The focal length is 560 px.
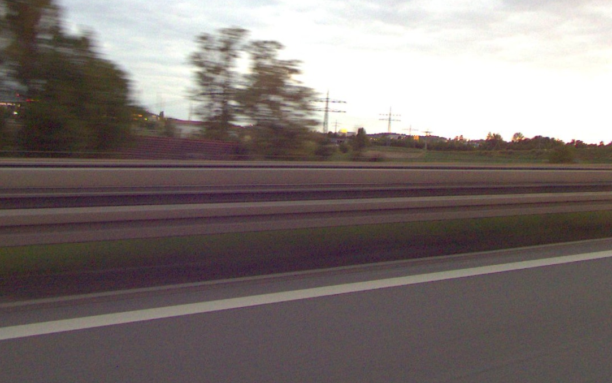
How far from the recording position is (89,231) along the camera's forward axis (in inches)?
223

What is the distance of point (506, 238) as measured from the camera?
9550 millimetres

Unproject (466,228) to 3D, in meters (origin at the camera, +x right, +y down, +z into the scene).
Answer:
(2.76, 0.60, 9.95)

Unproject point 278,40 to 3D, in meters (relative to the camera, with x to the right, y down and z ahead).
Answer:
(-3.33, -17.51, 66.11)

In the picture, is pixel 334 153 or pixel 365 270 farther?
pixel 334 153

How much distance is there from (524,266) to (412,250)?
1.45 meters

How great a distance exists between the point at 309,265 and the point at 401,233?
249 centimetres

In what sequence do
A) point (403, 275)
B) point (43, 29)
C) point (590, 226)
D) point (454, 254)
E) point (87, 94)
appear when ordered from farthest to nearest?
point (43, 29) > point (87, 94) > point (590, 226) > point (454, 254) > point (403, 275)

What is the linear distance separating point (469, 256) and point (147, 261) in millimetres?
4480

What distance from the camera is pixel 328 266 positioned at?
6912 mm

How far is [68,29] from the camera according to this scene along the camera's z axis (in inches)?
1877

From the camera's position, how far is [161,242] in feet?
22.6

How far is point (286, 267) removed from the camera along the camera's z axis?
22.0 ft

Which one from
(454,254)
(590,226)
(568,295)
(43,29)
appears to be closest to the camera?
(568,295)

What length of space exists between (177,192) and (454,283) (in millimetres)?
4803

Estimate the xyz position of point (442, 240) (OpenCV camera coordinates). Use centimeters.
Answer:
(212, 74, 903)

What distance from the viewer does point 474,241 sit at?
8.93 m

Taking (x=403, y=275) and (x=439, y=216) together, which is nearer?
(x=403, y=275)

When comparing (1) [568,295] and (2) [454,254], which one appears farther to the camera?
(2) [454,254]

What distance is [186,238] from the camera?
7473mm

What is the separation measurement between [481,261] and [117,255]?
4826 mm

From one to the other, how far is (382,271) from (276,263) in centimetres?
132

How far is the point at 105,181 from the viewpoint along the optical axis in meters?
5.84
